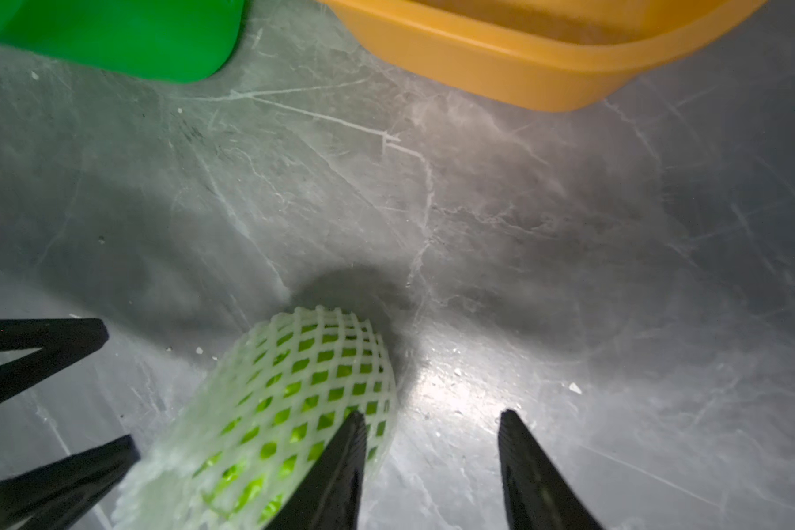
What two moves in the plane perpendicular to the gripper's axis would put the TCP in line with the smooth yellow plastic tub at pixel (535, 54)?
Right 2.8 cm, then up 9.8 cm.
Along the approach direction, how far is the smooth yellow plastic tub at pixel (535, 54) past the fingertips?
Around 3.0 cm.
